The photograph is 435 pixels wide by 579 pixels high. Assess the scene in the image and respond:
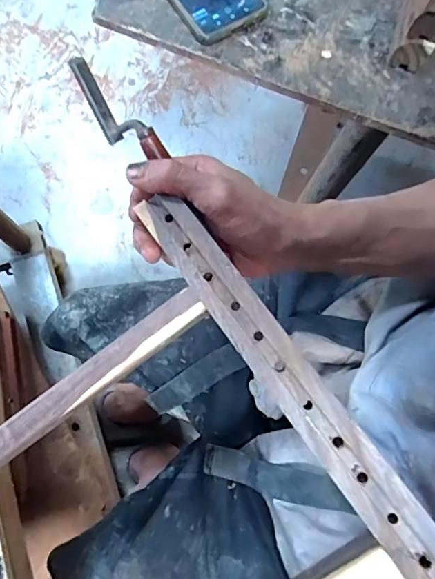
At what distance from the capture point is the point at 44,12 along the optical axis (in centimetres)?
121.9

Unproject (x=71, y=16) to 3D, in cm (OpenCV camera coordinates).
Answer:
(-44.2, -82.4, 121.9)

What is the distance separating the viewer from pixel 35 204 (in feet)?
3.611

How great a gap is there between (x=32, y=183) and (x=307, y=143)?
2.358 feet

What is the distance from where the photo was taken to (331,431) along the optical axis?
0.261 metres

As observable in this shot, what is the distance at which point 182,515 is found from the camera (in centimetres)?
50.7

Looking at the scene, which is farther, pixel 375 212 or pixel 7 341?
pixel 7 341

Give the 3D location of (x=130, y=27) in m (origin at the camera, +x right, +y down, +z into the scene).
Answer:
(-0.089, -0.265, 0.416)

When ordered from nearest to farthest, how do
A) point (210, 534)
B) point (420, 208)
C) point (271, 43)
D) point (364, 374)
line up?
point (420, 208), point (364, 374), point (271, 43), point (210, 534)

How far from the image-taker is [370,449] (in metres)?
0.255

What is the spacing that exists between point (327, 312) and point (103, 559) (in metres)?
0.392

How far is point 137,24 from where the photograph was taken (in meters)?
0.416

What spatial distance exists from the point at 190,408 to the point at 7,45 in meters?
1.253

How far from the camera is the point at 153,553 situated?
0.494 meters

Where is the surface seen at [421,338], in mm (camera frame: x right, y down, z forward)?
(163, 39, 376)

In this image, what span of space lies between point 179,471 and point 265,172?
870mm

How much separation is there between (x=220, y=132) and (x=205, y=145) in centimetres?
5.5

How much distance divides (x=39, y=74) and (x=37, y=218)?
1.468ft

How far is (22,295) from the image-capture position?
0.875 meters

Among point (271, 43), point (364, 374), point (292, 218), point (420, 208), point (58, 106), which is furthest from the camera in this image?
point (58, 106)

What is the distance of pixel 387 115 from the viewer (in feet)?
1.370

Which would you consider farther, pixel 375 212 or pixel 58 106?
pixel 58 106

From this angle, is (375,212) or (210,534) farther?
(210,534)
